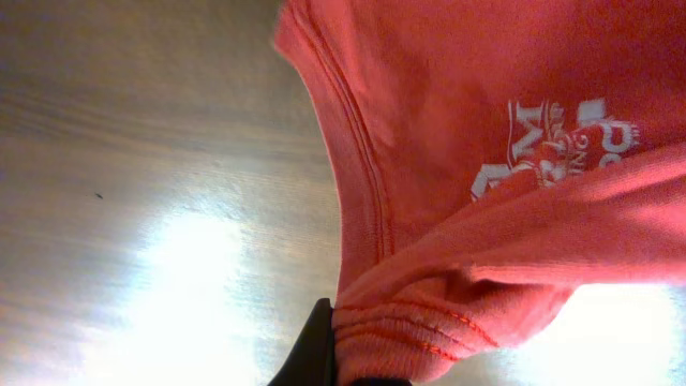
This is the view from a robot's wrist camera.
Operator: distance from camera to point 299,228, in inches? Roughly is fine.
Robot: around 11 in
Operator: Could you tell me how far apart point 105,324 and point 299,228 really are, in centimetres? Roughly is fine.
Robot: around 26 cm
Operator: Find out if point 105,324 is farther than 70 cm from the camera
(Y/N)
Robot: N
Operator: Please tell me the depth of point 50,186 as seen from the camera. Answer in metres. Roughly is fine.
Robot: around 0.30 m
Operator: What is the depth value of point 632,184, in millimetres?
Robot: around 167 mm
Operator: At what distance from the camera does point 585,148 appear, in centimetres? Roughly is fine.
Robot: around 19 cm
